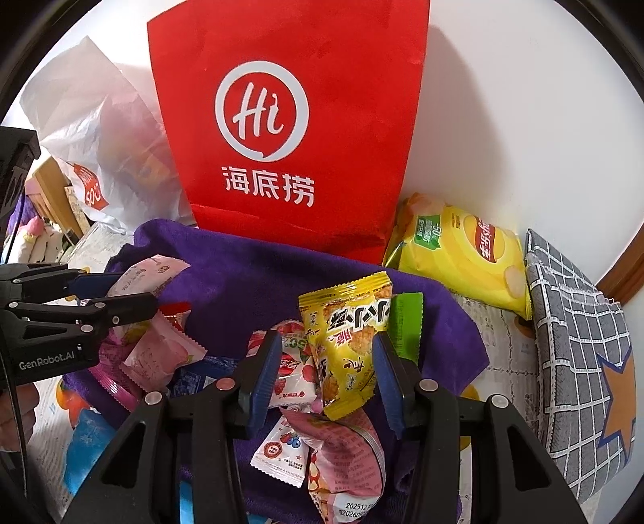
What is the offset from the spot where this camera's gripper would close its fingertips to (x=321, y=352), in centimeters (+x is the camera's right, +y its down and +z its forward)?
(-0.5, 1.0, 1.5)

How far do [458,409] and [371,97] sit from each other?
16.1 centimetres

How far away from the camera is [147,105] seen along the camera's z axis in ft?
0.618

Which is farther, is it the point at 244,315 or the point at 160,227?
the point at 160,227

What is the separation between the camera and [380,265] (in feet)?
0.758

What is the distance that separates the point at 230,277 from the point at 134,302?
121 millimetres

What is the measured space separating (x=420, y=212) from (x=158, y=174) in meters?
0.308

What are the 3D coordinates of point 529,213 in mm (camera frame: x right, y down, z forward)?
(269, -82, 241)

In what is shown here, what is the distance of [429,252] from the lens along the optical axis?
0.720 ft

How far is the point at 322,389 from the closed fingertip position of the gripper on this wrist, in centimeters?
2.8

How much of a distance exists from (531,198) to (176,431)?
1.253 ft

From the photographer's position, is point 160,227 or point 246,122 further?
point 160,227

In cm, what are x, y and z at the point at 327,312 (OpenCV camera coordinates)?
(0.0, 2.4, 16.1)

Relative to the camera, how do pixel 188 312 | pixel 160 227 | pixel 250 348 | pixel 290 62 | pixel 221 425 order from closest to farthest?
pixel 221 425 → pixel 290 62 → pixel 250 348 → pixel 188 312 → pixel 160 227

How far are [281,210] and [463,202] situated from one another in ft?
0.723

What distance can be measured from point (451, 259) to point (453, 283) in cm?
2.3

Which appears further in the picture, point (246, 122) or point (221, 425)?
point (246, 122)

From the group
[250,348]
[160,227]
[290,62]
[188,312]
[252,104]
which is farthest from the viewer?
[160,227]

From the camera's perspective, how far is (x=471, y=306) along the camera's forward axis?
228 millimetres

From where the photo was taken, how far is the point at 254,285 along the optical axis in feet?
0.765

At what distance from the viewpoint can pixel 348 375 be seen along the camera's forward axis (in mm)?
129

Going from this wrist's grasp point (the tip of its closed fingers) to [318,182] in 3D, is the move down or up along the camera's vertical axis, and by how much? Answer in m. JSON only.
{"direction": "up", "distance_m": 0.106}

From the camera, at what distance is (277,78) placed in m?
0.126

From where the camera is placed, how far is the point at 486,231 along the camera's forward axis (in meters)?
0.235

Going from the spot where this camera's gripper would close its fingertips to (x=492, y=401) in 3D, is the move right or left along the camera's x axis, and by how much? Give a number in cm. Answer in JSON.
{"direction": "right", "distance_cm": 5.5}

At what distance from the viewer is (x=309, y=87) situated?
0.126 metres

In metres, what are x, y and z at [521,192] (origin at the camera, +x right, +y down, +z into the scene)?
(0.242, -0.102, 0.227)
